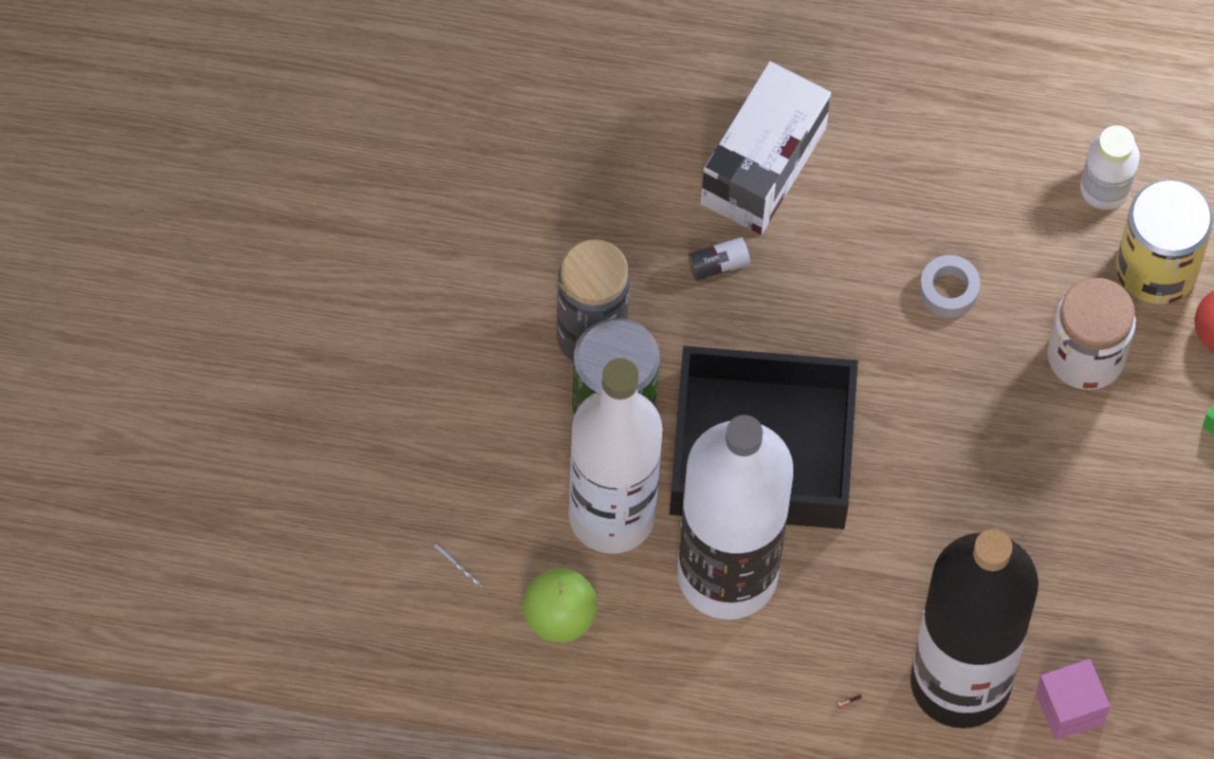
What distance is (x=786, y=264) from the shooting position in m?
4.688

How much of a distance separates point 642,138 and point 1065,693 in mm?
653

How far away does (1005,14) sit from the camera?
4794 millimetres

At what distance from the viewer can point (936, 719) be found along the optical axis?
4.514 meters

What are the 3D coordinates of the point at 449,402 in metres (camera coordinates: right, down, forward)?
(-0.139, 0.020, 4.627)

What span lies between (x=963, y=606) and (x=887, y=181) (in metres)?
0.564

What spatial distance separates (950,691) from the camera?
14.571 ft

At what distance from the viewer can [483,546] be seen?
4.574 metres

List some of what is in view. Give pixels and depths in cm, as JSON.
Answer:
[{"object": "battery", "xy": [719, 259], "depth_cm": 466.1}]

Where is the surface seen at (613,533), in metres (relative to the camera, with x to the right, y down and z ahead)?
(0.005, 0.133, 4.531)

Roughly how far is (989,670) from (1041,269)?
0.460 m

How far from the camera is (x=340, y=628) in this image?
4540mm

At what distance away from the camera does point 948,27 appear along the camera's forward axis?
4.787 meters

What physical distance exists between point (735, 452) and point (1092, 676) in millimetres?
417

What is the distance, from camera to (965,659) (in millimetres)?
4368

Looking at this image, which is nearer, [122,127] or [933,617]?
[933,617]
